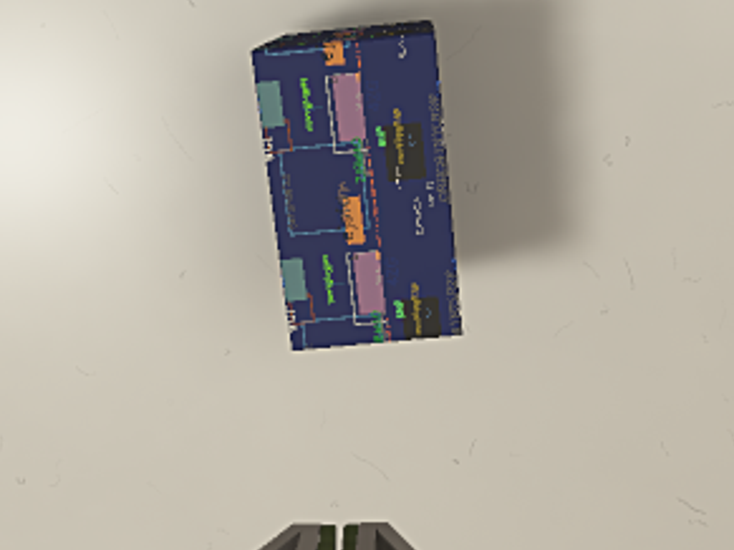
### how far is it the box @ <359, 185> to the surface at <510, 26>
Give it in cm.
10.9 centimetres

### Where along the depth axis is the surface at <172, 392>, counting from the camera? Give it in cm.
46.2 centimetres

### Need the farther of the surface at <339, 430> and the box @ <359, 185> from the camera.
the surface at <339, 430>

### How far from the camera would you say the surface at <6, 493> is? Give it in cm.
47.6 centimetres

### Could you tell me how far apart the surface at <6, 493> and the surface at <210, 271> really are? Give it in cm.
13.0 centimetres

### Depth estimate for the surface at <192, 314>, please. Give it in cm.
45.3 centimetres

